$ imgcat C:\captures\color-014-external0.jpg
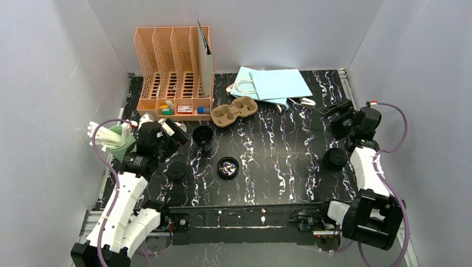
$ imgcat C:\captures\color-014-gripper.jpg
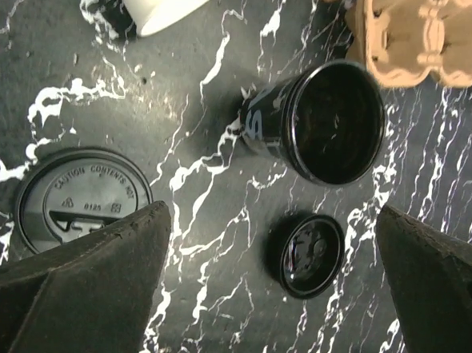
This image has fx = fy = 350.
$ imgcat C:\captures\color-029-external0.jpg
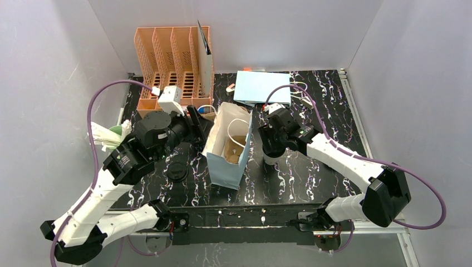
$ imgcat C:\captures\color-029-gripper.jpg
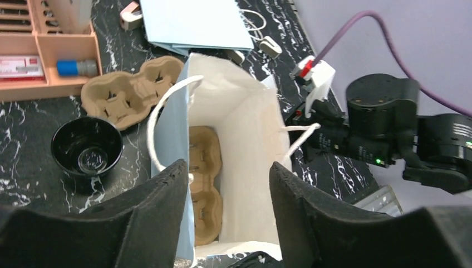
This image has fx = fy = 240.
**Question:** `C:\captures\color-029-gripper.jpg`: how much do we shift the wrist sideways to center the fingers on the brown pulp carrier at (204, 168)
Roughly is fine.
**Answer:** Left 0.05 meters

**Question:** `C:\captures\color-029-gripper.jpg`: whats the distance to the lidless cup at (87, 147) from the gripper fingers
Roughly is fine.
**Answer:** Approx. 0.36 meters

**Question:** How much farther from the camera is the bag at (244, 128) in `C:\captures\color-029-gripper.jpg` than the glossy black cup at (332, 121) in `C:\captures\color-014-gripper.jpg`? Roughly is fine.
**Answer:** 0.08 meters

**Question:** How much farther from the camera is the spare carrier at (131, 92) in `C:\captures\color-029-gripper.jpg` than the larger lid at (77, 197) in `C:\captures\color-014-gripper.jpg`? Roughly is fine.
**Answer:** 0.23 meters

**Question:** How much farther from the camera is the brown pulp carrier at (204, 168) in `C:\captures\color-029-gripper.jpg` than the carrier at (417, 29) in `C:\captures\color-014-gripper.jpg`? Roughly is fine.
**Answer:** 0.12 meters

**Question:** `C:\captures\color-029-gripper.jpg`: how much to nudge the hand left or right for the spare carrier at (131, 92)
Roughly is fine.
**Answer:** Left 0.19 meters

